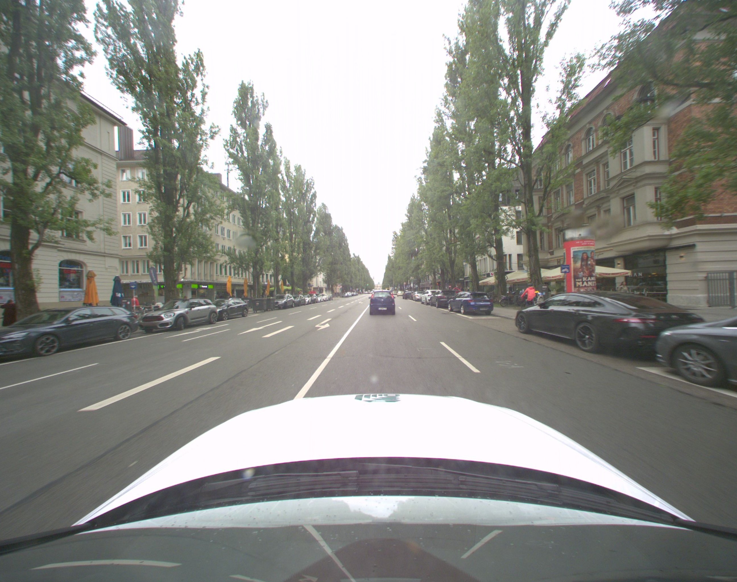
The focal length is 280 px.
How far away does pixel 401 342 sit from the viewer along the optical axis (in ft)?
26.5

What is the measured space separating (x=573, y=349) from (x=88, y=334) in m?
15.3

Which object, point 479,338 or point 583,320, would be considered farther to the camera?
point 479,338

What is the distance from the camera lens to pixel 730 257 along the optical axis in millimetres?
15012

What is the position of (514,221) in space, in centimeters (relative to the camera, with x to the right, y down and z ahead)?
(871, -413, 1709)

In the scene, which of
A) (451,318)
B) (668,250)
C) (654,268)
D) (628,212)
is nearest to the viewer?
(451,318)

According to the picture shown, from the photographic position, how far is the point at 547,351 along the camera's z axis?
6.61 meters

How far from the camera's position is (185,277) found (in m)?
33.4

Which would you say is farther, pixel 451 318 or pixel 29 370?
pixel 451 318

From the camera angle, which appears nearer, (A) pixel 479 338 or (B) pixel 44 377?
(B) pixel 44 377

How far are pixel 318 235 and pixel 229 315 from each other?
4123 cm

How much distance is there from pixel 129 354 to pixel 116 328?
14.1 ft

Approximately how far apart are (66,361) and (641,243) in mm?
26995

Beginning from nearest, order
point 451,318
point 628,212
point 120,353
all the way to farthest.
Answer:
point 120,353
point 451,318
point 628,212

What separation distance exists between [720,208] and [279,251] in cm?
4042

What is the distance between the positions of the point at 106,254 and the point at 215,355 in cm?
2562

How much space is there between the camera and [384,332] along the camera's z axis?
1025 cm

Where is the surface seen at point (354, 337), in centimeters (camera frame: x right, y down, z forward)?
(-64, 156, 902)

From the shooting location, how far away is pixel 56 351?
859 cm

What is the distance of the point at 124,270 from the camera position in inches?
1330

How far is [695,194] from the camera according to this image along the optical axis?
21.8 feet

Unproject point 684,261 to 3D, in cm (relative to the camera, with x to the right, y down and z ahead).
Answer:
(1778, -155, 1577)

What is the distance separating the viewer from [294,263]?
50.5 metres
